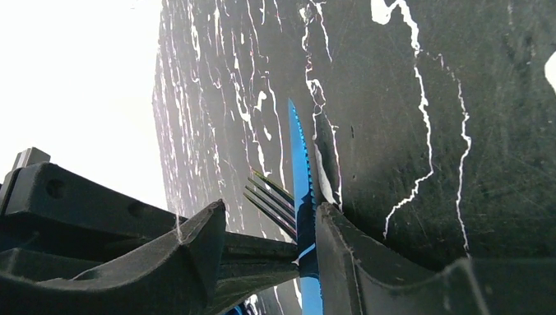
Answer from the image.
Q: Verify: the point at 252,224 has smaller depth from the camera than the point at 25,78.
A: yes
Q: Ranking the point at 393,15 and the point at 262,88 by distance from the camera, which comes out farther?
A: point at 262,88
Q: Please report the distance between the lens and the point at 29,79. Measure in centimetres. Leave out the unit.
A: 73.3
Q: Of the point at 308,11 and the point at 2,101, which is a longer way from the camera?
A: point at 2,101
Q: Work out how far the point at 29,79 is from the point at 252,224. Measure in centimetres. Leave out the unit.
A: 71.3
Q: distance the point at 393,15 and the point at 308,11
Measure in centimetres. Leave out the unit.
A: 5.4
